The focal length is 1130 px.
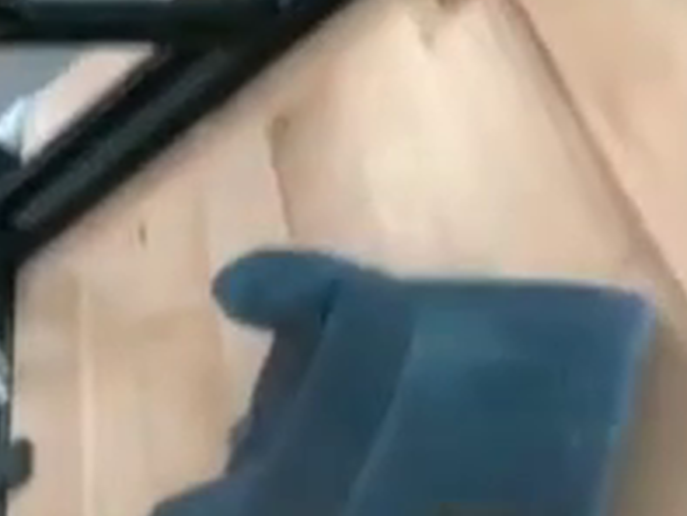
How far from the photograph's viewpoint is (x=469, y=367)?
37.1 centimetres

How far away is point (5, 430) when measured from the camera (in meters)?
0.606

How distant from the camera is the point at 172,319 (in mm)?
564

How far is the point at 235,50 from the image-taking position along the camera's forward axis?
2.094 ft

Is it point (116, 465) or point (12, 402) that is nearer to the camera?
point (116, 465)

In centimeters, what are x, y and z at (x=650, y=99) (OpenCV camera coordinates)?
(11.0, -5.7, 45.5)

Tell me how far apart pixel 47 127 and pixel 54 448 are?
0.912ft

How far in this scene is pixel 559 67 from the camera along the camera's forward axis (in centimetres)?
49.5

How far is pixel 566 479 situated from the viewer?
1.121 feet

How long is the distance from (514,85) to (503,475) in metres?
0.209

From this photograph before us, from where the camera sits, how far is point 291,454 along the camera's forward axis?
38.3cm

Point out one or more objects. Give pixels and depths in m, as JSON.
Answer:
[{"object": "blue hat", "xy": [409, 451], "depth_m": 0.365}]

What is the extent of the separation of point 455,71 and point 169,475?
0.733 ft

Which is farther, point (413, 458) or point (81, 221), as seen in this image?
point (81, 221)

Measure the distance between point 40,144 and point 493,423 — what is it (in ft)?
1.508

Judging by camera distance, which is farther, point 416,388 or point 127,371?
point 127,371

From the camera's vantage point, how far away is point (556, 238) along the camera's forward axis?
0.442 metres

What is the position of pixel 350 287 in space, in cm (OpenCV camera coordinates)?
(0.1, 1.1, 40.4)
